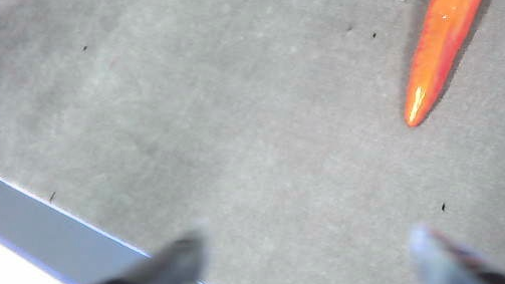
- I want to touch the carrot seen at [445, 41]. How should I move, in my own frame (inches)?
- 4.1 inches to the right; 0.9 inches up; 9.7 inches forward
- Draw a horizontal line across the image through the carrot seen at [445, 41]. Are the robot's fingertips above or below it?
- below
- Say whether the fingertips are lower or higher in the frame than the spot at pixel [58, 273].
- higher
